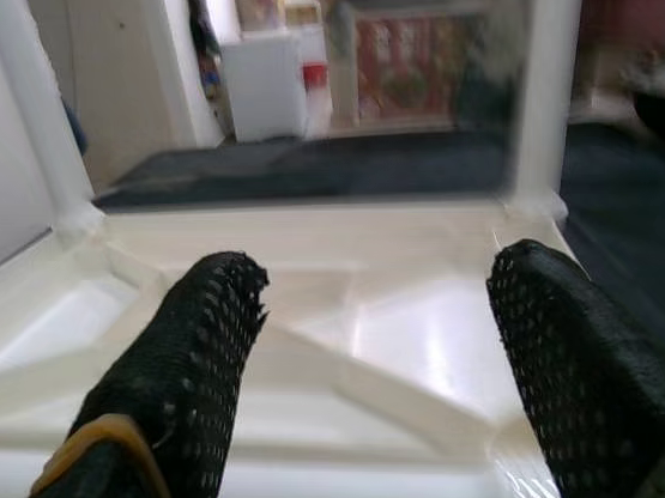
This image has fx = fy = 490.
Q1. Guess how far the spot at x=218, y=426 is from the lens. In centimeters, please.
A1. 7.2 cm.

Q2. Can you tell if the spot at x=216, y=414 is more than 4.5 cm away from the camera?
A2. Yes.

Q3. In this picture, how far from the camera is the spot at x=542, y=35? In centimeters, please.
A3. 36.1 cm.

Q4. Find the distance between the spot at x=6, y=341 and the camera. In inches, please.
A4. 13.9 in.

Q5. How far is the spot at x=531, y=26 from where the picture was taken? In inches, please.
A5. 14.3 in.

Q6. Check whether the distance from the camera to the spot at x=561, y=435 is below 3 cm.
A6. No.

